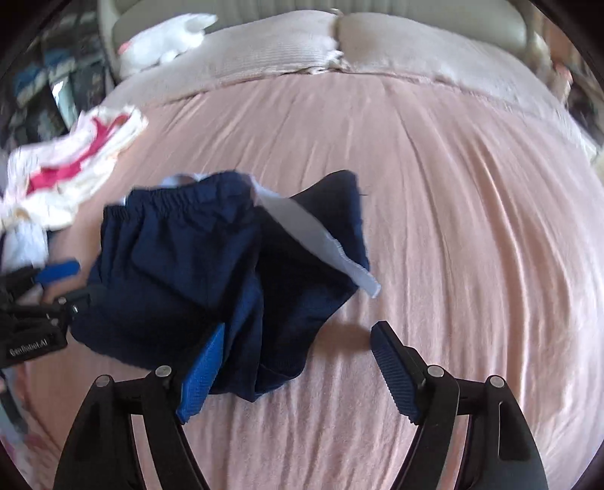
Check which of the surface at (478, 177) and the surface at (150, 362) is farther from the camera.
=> surface at (478, 177)
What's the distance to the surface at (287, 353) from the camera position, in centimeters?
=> 11.8
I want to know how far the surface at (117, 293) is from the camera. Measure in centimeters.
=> 13.0
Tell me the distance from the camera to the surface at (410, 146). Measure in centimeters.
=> 18.7
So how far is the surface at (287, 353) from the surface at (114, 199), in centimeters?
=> 28.4
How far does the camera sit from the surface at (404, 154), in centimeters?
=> 18.3
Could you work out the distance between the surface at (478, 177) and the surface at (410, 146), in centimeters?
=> 7.4
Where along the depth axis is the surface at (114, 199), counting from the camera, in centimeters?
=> 21.9
